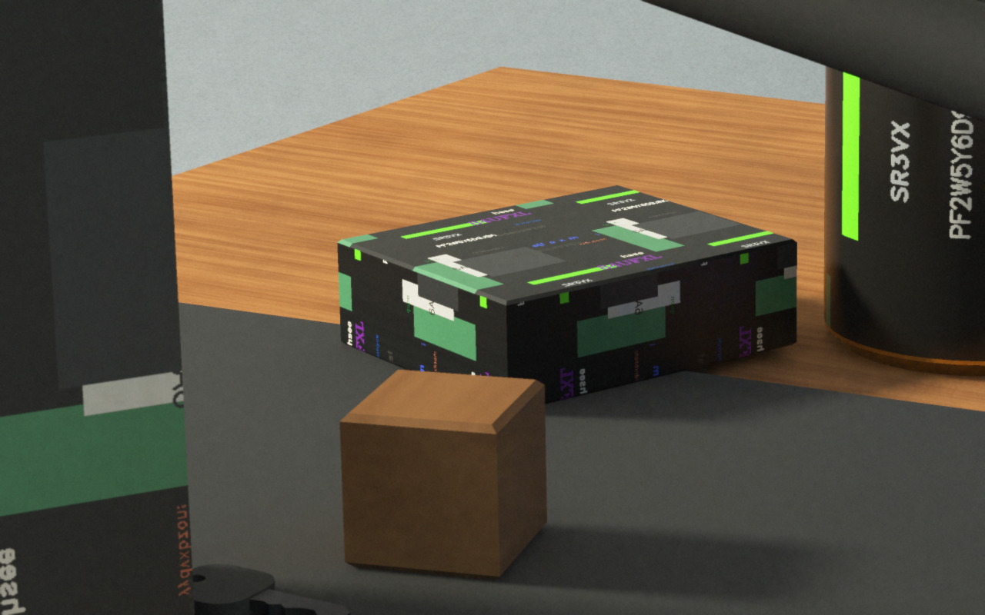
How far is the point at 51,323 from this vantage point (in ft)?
1.747

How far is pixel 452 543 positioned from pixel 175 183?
1.158 ft

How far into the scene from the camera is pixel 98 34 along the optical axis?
0.523 metres

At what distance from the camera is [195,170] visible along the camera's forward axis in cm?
97.3

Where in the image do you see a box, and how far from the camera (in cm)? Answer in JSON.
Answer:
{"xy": [569, 291], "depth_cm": 73.1}

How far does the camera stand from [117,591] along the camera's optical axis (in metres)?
0.550

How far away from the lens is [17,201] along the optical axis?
1.721 ft

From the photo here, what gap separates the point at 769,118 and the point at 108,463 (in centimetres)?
51.3

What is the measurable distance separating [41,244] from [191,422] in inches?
7.99

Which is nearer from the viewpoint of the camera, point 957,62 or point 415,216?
point 957,62

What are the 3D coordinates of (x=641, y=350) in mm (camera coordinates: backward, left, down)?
(-747, -35, 10)

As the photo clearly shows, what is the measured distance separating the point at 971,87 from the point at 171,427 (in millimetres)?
173

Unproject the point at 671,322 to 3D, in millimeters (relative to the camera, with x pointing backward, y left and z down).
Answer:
(-750, -42, 4)

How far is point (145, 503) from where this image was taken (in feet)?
1.797

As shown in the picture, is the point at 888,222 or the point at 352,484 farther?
the point at 888,222

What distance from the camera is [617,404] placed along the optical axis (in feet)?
2.406

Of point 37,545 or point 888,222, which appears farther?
point 888,222

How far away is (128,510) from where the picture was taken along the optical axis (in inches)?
21.53
